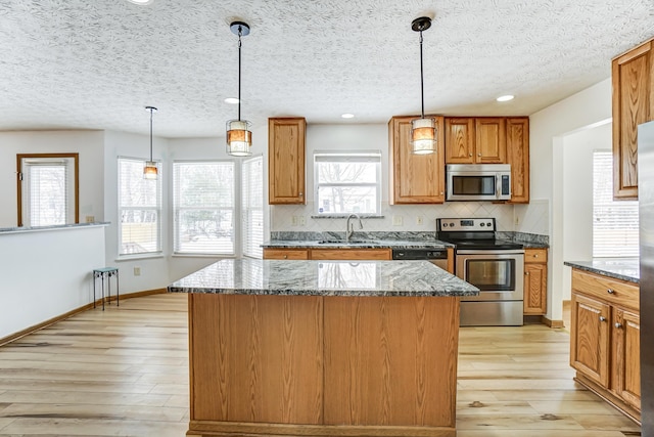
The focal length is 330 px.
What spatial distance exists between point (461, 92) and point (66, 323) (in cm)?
484

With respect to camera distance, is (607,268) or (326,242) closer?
(607,268)

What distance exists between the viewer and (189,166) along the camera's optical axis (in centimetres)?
521

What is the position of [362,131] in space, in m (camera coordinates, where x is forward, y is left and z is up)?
(4.36, -0.46, 1.13)

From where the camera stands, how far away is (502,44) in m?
2.34

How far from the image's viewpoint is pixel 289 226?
438 centimetres

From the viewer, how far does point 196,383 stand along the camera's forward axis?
1887 millimetres

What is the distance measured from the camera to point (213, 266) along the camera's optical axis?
90.8 inches

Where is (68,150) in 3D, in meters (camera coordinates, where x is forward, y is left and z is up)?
(4.66, 3.59, 0.94)

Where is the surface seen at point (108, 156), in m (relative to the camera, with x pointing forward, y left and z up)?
(4.68, 3.05, 0.87)

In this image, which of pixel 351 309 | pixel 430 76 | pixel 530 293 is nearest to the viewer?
pixel 351 309

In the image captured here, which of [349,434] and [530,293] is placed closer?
[349,434]

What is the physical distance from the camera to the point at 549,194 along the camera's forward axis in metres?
3.65

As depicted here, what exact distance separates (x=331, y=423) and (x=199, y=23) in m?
2.47

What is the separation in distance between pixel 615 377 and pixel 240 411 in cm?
228

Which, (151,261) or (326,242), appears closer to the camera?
(326,242)

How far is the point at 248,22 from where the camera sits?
80.2 inches

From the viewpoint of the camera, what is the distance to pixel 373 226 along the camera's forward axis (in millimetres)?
4367

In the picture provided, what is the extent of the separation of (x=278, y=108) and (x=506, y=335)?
3392 millimetres

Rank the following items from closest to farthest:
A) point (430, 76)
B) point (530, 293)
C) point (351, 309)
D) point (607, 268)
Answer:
point (351, 309) < point (607, 268) < point (430, 76) < point (530, 293)

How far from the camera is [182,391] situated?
7.66ft

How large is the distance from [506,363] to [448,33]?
101 inches

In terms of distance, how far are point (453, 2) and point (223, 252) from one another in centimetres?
438
